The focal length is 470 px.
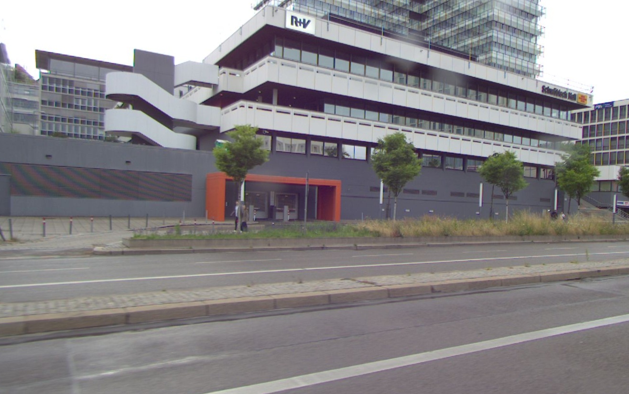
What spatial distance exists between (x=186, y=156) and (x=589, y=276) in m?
33.7

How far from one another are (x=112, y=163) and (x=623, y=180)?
4357 centimetres

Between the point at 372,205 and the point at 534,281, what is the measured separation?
128ft

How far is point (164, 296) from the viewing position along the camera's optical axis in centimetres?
720

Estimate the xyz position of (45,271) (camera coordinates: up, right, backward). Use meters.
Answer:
(-1.78, -6.64, -11.92)

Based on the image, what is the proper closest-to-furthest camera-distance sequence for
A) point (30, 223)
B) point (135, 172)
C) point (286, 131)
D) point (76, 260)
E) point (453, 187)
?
point (76, 260), point (30, 223), point (135, 172), point (286, 131), point (453, 187)

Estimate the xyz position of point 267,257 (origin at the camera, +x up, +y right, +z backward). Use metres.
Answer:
(-1.93, -1.54, -15.64)

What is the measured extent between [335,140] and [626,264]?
35.8 metres

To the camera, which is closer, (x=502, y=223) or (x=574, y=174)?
(x=502, y=223)

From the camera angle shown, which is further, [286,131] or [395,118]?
[395,118]

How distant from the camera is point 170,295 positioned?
715 cm

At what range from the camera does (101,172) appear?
36.7 metres

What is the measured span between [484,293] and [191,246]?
12.4 m

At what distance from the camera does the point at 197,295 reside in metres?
7.31

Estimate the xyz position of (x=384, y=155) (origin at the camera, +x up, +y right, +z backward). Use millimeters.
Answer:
(2271, 4054, -27188)

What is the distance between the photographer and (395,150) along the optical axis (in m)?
26.8

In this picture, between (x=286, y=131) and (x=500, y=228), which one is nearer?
(x=500, y=228)

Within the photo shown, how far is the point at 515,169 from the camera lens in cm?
3129

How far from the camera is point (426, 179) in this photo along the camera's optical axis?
5310cm

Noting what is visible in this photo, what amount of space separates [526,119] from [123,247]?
178ft

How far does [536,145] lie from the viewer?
60825 mm

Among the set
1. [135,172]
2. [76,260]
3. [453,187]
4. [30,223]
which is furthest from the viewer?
[453,187]

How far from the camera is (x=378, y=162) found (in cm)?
2790
